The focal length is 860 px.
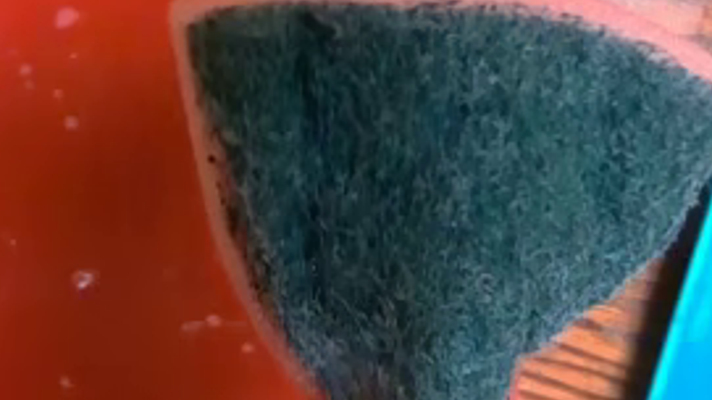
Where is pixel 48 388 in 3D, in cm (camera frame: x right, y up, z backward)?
(-9.1, -5.6, -26.2)

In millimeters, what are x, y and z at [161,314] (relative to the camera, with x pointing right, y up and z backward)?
(-58, -34, -263)

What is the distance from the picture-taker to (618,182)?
0.292ft

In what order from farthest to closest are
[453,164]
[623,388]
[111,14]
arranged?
[623,388] > [111,14] > [453,164]

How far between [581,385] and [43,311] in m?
0.170

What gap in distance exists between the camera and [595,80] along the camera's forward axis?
88mm

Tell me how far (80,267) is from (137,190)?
0.028m

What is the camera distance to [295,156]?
88mm

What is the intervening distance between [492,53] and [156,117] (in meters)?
0.188

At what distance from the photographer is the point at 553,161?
87 millimetres

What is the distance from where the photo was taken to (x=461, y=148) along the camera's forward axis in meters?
0.085

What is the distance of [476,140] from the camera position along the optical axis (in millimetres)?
85

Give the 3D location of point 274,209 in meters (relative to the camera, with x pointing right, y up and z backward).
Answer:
(-0.008, -0.001, -0.090)

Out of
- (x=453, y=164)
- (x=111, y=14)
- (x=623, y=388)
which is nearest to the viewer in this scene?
(x=453, y=164)

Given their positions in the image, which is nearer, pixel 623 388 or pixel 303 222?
pixel 303 222

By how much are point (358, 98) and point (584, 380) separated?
0.218m

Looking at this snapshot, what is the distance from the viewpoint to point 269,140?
90mm

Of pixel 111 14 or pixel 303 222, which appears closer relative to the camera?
pixel 303 222

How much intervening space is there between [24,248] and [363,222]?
198 mm

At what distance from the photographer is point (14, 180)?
256 mm

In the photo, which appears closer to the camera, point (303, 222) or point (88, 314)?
point (303, 222)

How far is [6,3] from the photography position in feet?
0.822

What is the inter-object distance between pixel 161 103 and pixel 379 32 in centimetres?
18.3
